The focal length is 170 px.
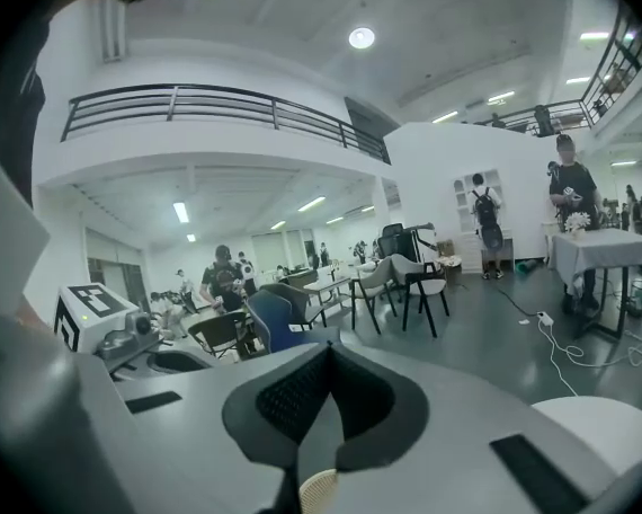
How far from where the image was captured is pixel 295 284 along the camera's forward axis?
4.87 m

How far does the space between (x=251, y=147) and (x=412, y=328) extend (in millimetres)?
2994

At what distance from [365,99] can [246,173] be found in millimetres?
4402

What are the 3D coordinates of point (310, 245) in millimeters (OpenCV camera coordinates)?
(-382, -420, 6017)

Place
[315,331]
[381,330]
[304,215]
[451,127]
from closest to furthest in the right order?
1. [315,331]
2. [381,330]
3. [451,127]
4. [304,215]

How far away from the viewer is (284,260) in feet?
19.52

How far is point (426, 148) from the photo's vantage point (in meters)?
3.23

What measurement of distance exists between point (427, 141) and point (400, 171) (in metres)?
1.03

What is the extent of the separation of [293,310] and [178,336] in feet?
13.09

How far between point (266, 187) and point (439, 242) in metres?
3.94

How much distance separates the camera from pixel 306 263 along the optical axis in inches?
234.24

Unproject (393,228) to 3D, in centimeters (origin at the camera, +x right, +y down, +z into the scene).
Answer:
(107.6, -42.7, 237.3)

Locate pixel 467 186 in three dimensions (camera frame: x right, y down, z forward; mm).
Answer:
(3049, -1478, 2690)

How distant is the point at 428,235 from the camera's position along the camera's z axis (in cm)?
275.5

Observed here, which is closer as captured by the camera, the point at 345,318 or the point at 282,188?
the point at 345,318

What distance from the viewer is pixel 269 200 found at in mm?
4340

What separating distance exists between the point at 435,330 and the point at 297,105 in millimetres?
4065

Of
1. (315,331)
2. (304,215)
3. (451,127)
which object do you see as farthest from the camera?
(304,215)

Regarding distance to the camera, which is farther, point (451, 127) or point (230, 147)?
point (451, 127)

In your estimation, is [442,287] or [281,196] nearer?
[442,287]

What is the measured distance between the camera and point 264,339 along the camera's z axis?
3.062 ft

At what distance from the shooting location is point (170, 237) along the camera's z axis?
437.5 cm

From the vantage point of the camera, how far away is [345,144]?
10.986 feet
